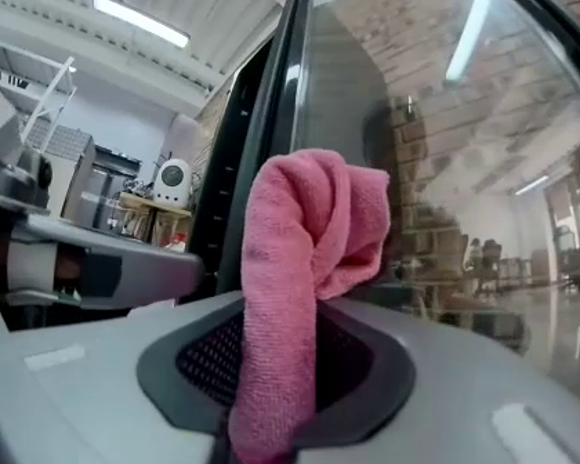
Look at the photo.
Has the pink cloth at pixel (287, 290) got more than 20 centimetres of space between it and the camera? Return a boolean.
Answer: false
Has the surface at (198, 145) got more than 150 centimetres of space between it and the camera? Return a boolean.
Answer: true
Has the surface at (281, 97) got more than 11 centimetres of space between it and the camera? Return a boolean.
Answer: true
